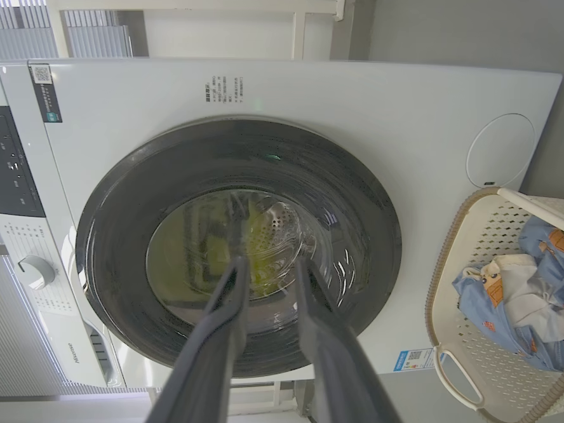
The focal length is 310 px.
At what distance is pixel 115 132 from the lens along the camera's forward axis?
37.5 cm

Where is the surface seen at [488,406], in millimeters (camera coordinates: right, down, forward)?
(270, 256, 414)

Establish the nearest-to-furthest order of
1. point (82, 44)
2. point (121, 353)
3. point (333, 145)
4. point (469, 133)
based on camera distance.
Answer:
point (333, 145) → point (469, 133) → point (121, 353) → point (82, 44)

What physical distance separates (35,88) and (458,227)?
0.588 metres

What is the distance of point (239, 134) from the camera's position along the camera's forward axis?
0.352m

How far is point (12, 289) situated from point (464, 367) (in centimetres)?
244.5

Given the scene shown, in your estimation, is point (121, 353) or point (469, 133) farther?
point (121, 353)

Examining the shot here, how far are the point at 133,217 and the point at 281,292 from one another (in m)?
0.284

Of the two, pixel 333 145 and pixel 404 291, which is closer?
pixel 333 145

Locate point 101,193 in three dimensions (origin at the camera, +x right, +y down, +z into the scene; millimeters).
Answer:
(-225, -23, 377)

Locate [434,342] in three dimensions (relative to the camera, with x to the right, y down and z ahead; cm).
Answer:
(24.4, 20.9, 51.3)

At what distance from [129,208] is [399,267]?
41.9 cm

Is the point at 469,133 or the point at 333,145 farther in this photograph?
the point at 469,133

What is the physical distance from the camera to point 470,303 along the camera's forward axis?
46.5 cm

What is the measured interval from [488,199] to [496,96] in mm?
134

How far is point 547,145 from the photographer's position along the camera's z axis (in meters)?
0.471

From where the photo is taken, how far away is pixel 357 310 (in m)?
0.509

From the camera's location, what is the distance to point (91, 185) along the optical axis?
15.88 inches

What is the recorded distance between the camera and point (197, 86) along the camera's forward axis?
1.184 ft

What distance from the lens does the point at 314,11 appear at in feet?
3.564

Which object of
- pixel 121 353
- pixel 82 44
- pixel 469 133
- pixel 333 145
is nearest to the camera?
pixel 333 145

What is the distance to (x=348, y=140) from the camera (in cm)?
41.6

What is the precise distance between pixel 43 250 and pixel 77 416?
8.291ft
